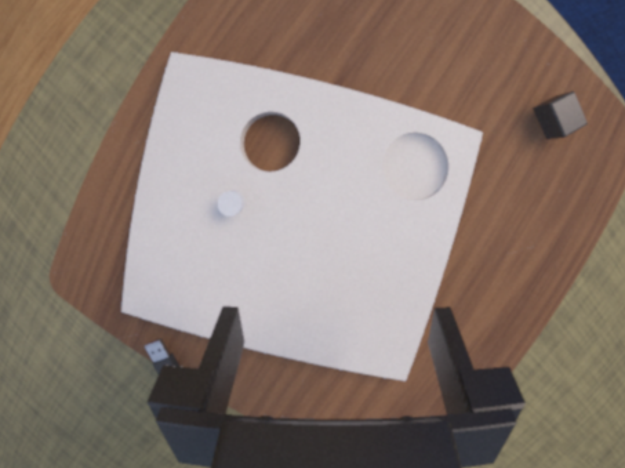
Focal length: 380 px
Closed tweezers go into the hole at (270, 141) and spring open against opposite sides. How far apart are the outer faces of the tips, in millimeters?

32

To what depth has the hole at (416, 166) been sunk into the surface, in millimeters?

6

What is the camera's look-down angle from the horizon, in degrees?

81

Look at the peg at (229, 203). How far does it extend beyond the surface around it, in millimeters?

9

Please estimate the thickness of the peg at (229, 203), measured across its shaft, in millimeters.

12

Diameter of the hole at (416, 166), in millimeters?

37

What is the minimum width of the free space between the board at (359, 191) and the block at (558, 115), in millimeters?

44

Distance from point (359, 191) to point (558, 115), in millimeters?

123

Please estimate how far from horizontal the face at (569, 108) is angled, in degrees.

0

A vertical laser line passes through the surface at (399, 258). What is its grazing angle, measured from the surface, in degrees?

90

